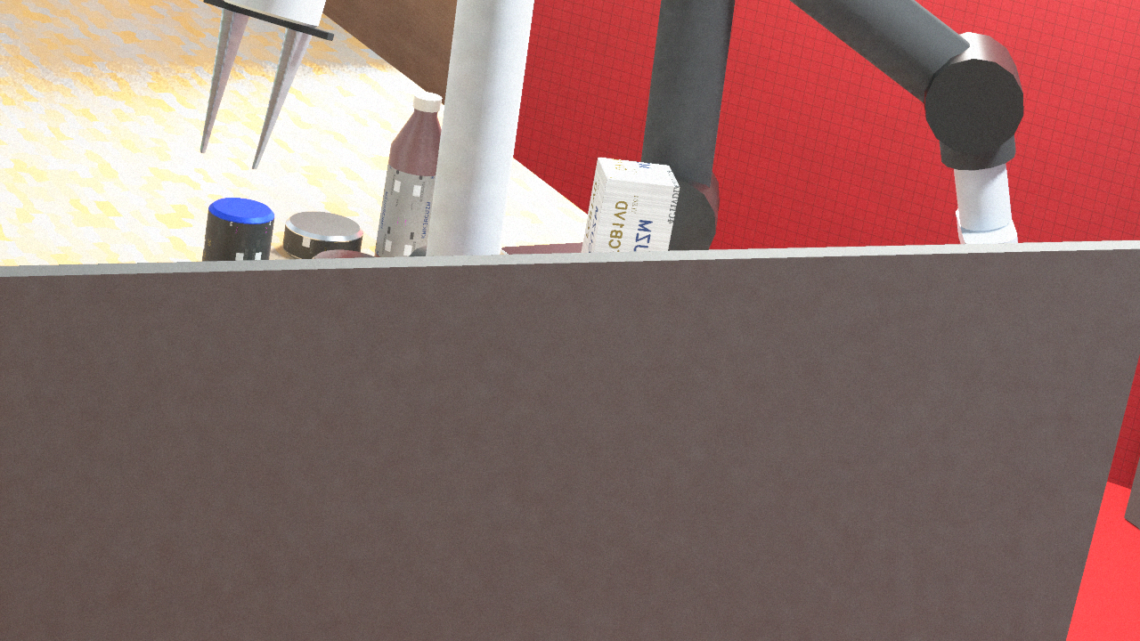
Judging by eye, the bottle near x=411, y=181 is ten feet from the camera.
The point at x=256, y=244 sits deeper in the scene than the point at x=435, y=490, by two feet.
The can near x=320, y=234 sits ten feet from the camera.
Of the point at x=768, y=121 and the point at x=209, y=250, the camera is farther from the point at x=768, y=121.
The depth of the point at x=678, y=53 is nine feet.
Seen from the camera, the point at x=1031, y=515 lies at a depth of eight feet.
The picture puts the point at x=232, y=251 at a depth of nine feet.
